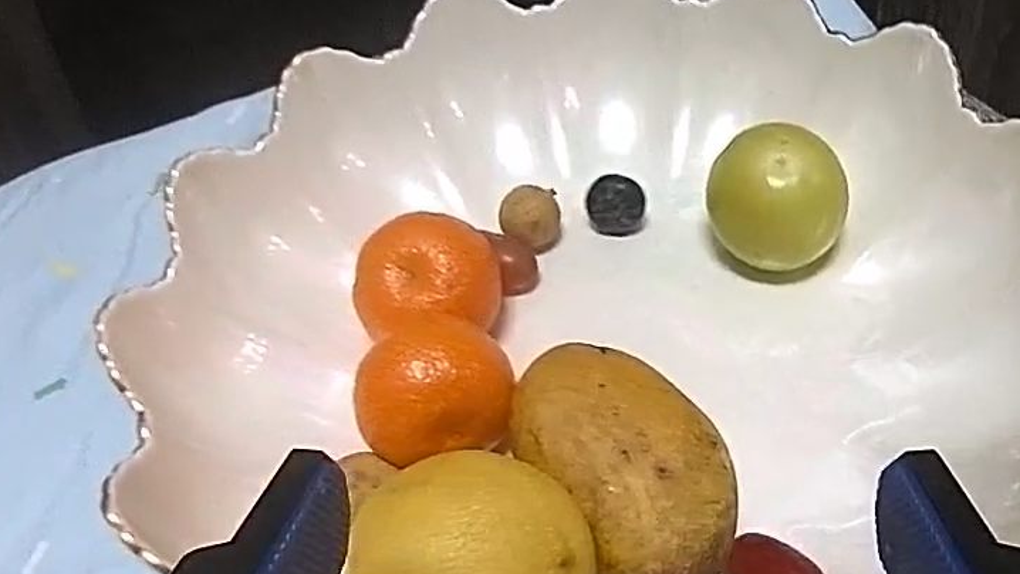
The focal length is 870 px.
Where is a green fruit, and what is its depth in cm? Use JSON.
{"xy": [776, 195], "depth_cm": 27.0}
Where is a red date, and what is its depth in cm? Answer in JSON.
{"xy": [767, 573], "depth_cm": 20.5}
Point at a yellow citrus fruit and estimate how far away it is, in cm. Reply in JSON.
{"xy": [468, 560], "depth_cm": 17.3}
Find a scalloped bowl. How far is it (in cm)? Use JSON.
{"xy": [958, 330], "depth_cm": 25.5}
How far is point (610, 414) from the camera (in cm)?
21.7
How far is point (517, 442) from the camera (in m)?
0.221
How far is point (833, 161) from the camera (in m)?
0.276
